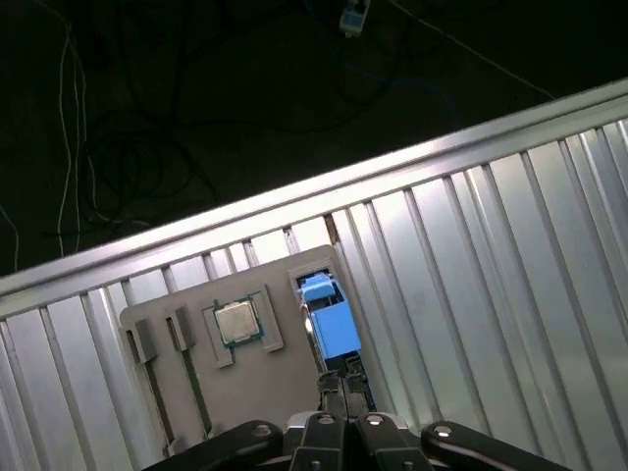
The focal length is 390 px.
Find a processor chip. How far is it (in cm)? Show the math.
Pixel: (236, 319)
Edge pixels: (231, 303), (243, 340)
Apparent size = √((243 - 231)² + (340 - 303)²) = 39 px
Physical size ≈ 3.5 cm
Distance = focal length × physical size / apparent size = 390 × 3.5 / 39 = 35.0 cm
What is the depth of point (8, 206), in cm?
119.9
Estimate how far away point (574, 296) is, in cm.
36.7
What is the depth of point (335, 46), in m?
1.208
